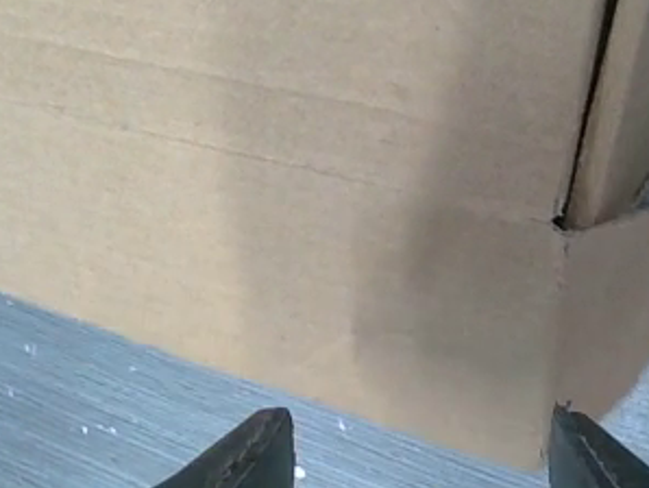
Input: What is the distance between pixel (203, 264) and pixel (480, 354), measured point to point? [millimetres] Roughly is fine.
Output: About 61 mm.
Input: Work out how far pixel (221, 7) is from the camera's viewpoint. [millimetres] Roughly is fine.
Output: About 159 mm.
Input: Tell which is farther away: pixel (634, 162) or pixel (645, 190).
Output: Pixel (645, 190).
